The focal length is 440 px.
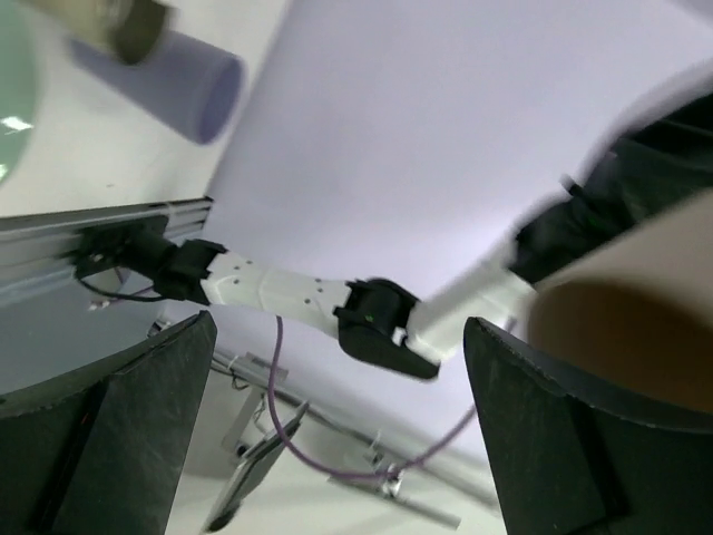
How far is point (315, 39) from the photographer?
2.661ft

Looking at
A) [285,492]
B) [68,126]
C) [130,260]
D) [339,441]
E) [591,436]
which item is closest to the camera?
[591,436]

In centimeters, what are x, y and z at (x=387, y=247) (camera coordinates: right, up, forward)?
(6.5, 4.5, 88.4)

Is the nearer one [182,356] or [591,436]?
[591,436]

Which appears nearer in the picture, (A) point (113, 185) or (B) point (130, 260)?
(A) point (113, 185)

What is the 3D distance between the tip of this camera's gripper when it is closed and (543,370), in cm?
7.2

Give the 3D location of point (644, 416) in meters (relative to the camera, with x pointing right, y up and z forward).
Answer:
(0.044, -0.022, 0.066)

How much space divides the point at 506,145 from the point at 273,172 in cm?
45.4

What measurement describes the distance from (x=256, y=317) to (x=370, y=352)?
0.476 metres

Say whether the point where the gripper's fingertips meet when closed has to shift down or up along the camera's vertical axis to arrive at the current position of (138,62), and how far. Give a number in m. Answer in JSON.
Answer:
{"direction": "up", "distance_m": 0.177}

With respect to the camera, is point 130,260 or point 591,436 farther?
point 130,260

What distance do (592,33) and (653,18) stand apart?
0.102 m

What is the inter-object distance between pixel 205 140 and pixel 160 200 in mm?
319

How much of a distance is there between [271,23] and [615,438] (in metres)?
0.825

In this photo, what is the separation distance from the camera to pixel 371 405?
97.2 cm

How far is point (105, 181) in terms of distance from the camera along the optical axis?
20.28 inches

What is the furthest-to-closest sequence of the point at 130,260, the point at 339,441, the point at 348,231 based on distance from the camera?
the point at 339,441, the point at 348,231, the point at 130,260

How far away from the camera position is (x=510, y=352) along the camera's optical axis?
0.349 feet

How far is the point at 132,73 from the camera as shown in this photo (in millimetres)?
358

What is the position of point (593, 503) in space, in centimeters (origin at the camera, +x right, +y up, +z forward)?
(3.8, -3.7, 6.9)

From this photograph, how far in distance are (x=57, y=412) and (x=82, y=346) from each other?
70.4 cm

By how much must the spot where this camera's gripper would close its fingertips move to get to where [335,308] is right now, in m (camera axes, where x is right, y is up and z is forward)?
(-0.017, -0.028, 0.383)

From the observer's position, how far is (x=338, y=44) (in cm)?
80.9

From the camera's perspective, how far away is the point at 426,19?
789mm

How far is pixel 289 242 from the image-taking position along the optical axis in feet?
2.951

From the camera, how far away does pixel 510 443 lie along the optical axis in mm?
105

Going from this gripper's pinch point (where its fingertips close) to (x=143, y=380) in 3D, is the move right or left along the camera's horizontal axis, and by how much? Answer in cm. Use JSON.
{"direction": "left", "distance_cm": 4.3}
